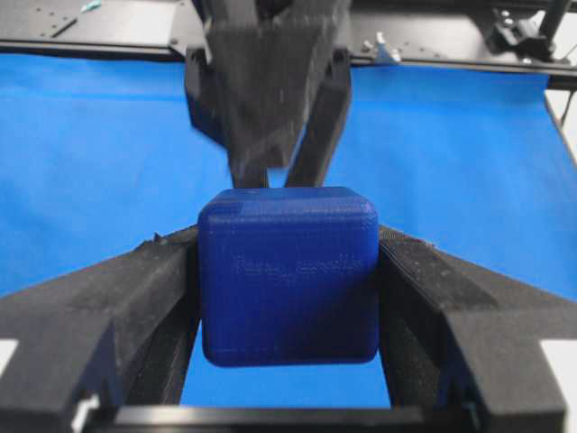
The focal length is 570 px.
Depth of the block at pixel (288, 275) from the viewer?
[a] 94 millimeters
[b] 208 millimeters
[c] 140 millimeters
c

Depth of point (32, 292) from the viewer?
[a] 102 millimeters
[b] 49 millimeters
a

Depth of point (126, 116) from the viewer?
[a] 189 millimeters
[b] 328 millimeters
[c] 570 millimeters
c

